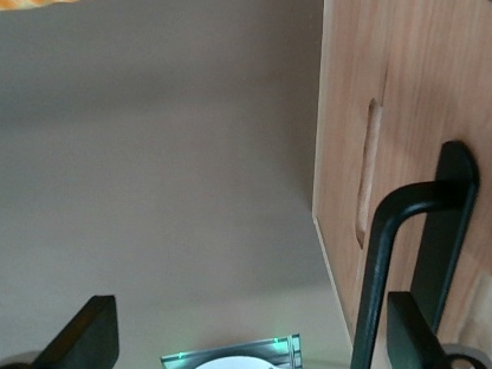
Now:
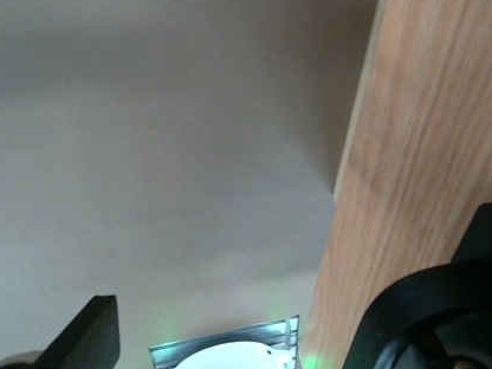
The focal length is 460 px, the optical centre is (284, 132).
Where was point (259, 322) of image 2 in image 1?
[262, 339]
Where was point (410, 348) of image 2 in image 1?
on the gripper
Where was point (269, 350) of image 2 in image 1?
[271, 368]
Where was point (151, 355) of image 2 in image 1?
[164, 366]
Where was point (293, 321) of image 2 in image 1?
[295, 340]
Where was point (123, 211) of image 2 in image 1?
[127, 222]
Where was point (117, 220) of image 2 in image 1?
[123, 231]
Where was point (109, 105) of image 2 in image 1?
[109, 131]
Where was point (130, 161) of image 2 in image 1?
[130, 178]
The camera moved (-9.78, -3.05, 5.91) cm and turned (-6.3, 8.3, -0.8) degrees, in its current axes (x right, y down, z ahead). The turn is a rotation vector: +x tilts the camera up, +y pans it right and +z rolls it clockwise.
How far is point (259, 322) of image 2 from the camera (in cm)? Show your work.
Match in image 1: (262, 339)
Lens distortion: small
With the camera's turn undone = (262, 339) rotated by (6.3, -8.3, 0.8) degrees = (194, 283)
Parallax in x = 194 - 259 = -65 px
Pixels from centre = 194 - 284 = -90 px
Depth = (focal length * move right - pixels from centre * move ahead) / parallax = (460 * (-9.78) - (-90) * 5.91) / (-65) = (-4498.8 - (-531.9)) / (-65) = -3966.9 / (-65) = 61.0 cm
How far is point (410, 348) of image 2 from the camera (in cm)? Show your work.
Match in image 1: it moves with the camera, so can't triangulate
Estimated depth ≈ 11.7 cm
